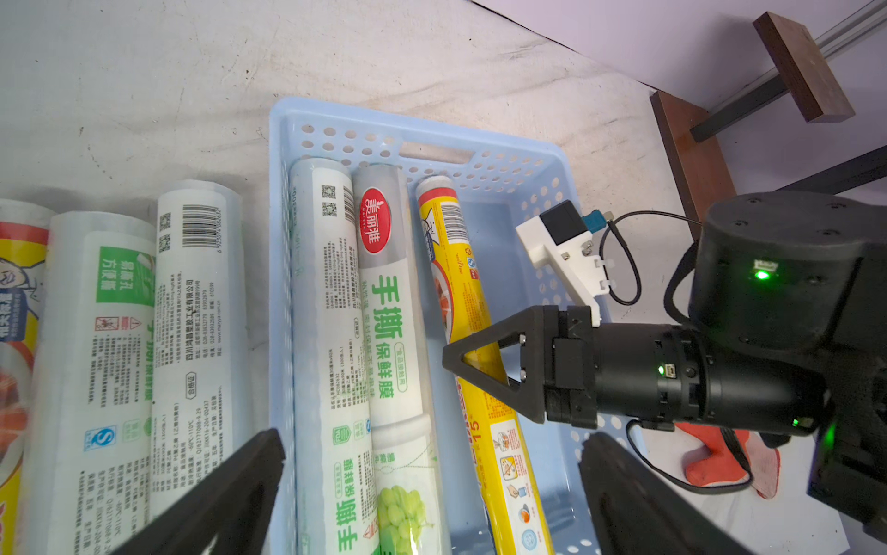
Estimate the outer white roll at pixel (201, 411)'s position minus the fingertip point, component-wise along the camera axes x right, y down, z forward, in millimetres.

(-130, 21, 76)

